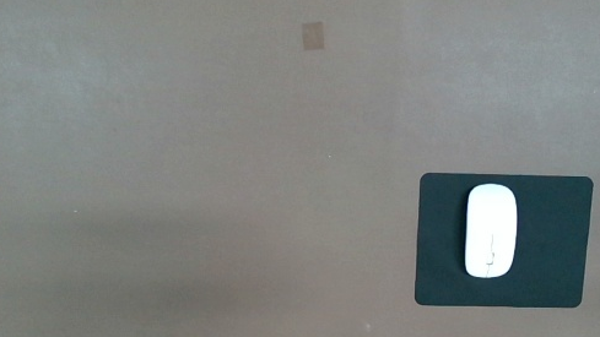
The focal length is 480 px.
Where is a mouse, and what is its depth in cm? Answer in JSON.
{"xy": [490, 232], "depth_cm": 55.0}
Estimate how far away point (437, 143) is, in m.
0.554
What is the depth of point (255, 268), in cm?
57.4
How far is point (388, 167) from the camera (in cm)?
55.7
